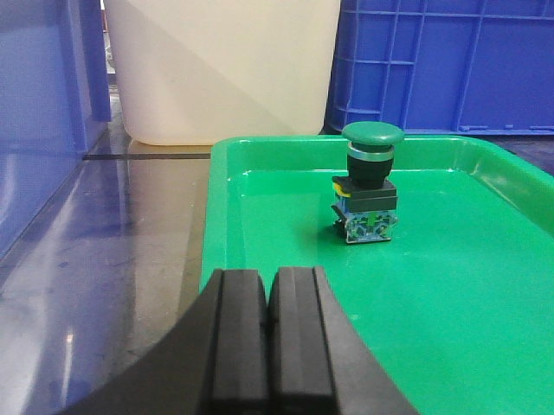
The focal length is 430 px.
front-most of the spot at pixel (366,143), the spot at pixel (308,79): the spot at pixel (366,143)
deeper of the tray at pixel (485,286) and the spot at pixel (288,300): the tray at pixel (485,286)
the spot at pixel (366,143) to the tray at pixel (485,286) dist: 108 mm
